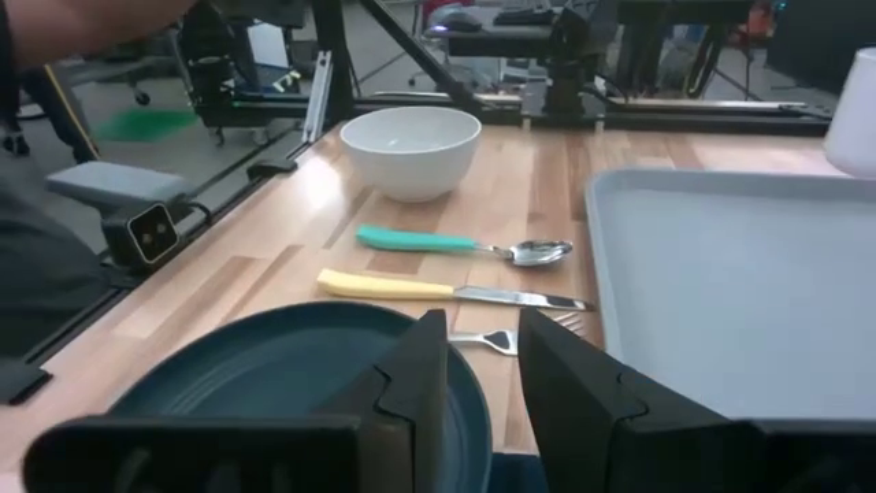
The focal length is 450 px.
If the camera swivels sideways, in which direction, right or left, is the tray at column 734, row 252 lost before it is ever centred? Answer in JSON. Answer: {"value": "left"}
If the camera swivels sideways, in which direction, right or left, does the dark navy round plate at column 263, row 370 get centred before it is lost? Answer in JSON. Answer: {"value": "left"}
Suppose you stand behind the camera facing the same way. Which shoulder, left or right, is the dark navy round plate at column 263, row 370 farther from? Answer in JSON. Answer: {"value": "right"}
